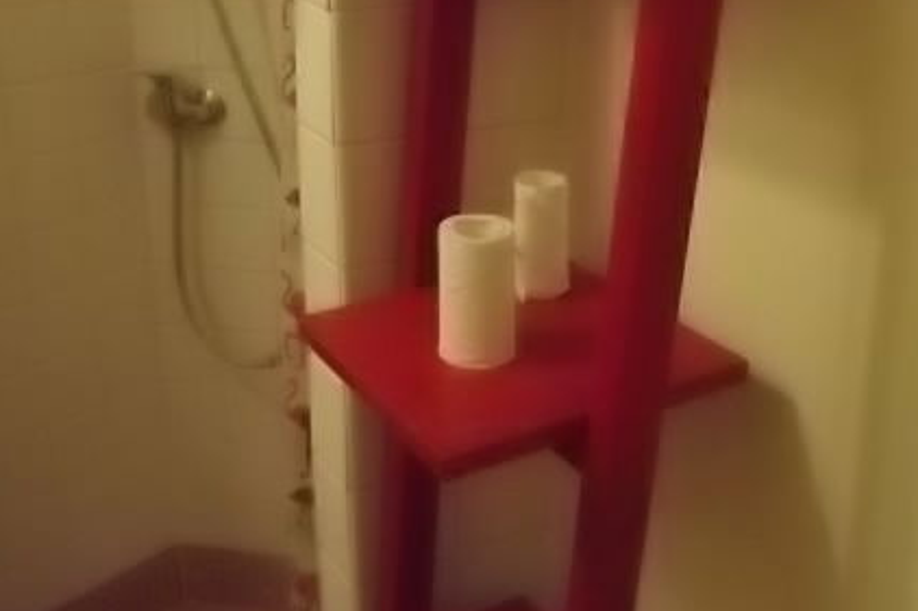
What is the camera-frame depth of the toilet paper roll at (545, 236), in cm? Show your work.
Edges: (540, 169), (539, 301)
Physical span across the line of sight ≈ 10.9 cm
Span in the image = √((540 - 539)² + (301 - 169)²) = 132 px
Focal length ≈ 1080 px
Depth = focal length × physical span / span in the image = 1080 × 10.9 / 132 = 89.2 cm
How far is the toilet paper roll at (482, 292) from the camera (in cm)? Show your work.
Edges: (477, 213), (477, 370)
Physical span across the line of sight ≈ 11.3 cm
Span in the image = 370 - 213 = 157 px
Depth = focal length × physical span / span in the image = 1080 × 11.3 / 157 = 77.7 cm
